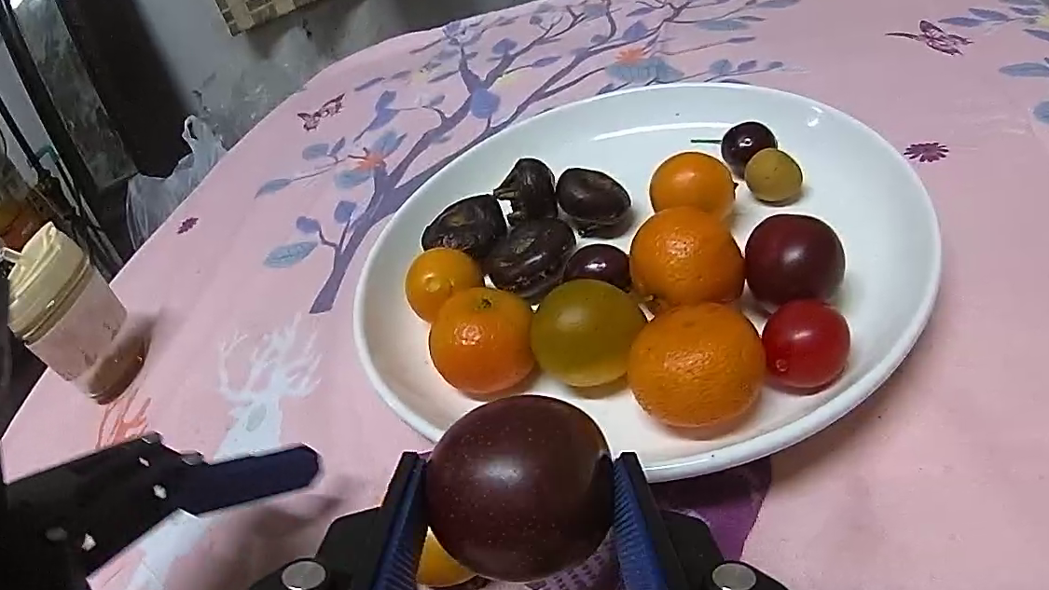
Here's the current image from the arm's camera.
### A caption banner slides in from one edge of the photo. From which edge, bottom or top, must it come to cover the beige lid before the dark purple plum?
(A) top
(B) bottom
A

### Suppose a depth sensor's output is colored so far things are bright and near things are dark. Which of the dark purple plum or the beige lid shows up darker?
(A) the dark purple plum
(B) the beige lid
A

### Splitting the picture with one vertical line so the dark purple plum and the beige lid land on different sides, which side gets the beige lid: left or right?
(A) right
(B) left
B

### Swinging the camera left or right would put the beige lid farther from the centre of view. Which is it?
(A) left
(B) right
B

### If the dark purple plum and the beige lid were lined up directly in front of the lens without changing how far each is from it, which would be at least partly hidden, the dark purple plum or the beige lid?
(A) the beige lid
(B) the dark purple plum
A

